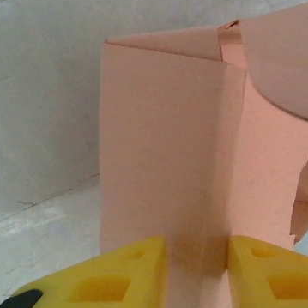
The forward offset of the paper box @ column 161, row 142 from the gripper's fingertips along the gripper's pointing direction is 0.011 meters.
